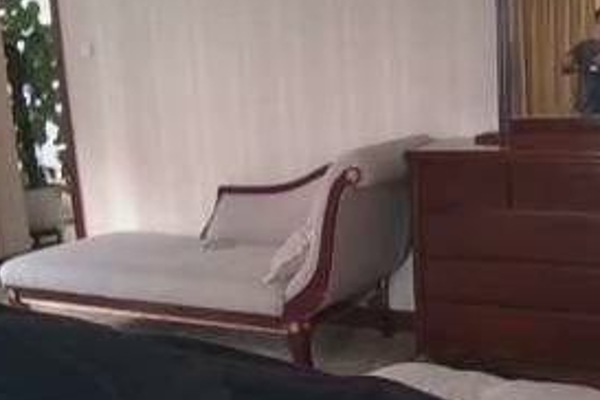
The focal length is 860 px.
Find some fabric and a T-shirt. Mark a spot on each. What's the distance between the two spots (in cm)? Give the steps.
Fabric: at (552, 5), depth ~ 332.6 cm
T-shirt: at (596, 91), depth ~ 334.2 cm
Difference across the image ~ 37.2 cm
Depth difference = 334.2 - 332.6 = 1.6 cm
Distance = sqrt(difference across the image**2 + depth difference**2) = sqrt(37.2**2 + 1.6**2) = 37.2 cm
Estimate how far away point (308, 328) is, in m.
3.260
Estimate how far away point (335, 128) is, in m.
3.859
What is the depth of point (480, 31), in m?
3.500
